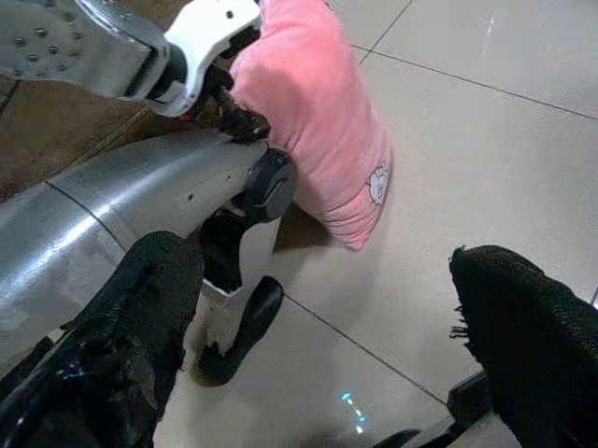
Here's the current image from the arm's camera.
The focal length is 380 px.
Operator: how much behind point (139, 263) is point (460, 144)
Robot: It's 614 mm farther away.
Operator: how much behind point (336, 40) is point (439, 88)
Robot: It's 308 mm farther away.
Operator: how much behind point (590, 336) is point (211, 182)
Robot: It's 260 mm farther away.
